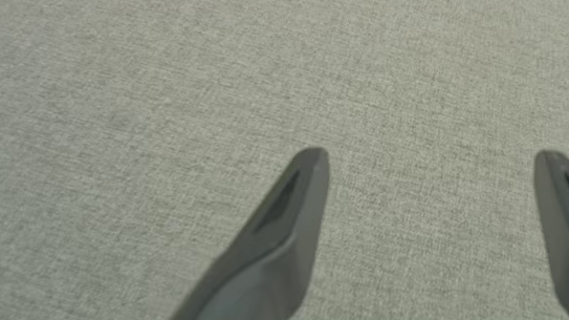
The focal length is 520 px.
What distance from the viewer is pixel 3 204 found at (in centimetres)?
19.0

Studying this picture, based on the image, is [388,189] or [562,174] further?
[388,189]

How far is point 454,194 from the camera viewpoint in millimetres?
187

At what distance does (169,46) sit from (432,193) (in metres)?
0.131

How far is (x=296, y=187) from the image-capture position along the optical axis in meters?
0.095

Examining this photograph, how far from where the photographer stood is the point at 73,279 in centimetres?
17.4

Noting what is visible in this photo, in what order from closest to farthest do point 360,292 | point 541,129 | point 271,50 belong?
point 360,292
point 541,129
point 271,50

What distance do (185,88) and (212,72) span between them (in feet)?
0.044

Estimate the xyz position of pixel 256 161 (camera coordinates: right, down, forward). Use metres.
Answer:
(-0.010, 0.000, 0.198)

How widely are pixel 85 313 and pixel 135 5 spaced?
0.147m

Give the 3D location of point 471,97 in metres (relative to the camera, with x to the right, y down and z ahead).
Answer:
(0.084, -0.029, 0.219)

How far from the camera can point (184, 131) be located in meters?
0.207

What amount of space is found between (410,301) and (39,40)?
188mm

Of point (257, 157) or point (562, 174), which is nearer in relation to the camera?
point (562, 174)

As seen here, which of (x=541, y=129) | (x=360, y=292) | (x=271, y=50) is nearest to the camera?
(x=360, y=292)

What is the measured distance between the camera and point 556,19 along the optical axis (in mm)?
265

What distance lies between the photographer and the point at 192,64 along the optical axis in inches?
9.08

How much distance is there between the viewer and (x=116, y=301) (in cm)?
17.0

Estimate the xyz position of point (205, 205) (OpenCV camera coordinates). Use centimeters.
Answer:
(-2.6, 1.5, 18.8)

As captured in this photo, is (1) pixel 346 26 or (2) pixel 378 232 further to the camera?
(1) pixel 346 26

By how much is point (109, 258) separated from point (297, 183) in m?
0.102

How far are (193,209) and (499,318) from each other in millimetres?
109

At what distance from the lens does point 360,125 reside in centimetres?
20.8
